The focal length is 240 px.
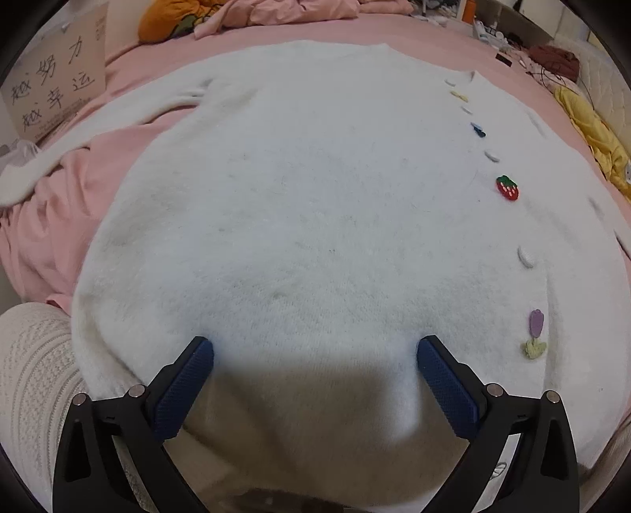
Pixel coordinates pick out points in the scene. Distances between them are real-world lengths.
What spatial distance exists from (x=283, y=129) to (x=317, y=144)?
0.027 meters

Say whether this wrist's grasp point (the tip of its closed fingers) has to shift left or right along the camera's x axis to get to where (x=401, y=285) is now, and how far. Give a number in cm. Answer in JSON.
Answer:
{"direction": "right", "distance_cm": 3.9}

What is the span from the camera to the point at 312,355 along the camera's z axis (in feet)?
0.308

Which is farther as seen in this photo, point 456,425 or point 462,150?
point 462,150

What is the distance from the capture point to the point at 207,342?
0.091 meters

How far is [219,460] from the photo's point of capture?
76mm

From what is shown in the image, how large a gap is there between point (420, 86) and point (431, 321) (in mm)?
241

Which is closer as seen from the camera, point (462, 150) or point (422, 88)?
point (462, 150)

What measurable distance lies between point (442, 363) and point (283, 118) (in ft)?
0.552

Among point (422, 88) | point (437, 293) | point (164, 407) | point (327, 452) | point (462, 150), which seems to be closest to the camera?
point (164, 407)

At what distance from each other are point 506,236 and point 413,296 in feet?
0.250

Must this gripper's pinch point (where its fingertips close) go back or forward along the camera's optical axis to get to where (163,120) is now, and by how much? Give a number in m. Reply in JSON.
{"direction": "forward", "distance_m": 0.024}

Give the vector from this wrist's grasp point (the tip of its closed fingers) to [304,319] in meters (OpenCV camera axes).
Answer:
(-0.004, -0.014, -0.032)

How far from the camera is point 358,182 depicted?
12.4 centimetres

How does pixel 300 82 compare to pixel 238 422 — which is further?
pixel 300 82

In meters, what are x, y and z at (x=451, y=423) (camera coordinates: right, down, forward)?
(0.049, 0.056, 0.064)

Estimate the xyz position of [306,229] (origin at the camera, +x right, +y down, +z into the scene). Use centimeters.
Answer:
(-0.4, -1.9, 11.4)

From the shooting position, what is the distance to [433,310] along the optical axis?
9.9 cm

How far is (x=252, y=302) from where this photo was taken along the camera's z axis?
3.99 inches

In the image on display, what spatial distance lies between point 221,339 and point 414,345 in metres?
0.083

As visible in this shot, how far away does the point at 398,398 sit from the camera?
0.288ft

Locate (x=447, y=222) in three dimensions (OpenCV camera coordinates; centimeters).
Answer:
(7.1, -2.5, 11.5)

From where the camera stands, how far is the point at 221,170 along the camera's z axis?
0.124 m

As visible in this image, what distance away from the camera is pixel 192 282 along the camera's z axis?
4.05 inches

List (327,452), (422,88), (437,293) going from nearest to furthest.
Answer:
(327,452), (437,293), (422,88)

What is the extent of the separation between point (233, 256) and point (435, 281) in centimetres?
9.4

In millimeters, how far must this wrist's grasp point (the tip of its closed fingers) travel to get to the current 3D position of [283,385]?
44
